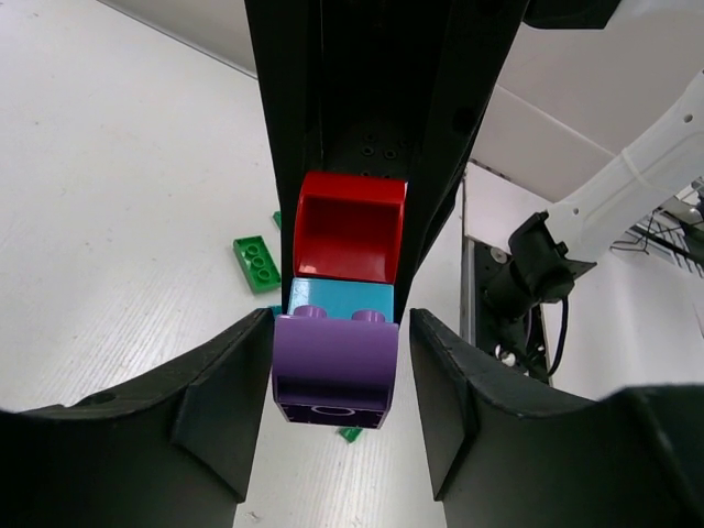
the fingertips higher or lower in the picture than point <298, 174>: lower
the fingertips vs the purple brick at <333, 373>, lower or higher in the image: higher
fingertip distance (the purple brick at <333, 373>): 0.038 m
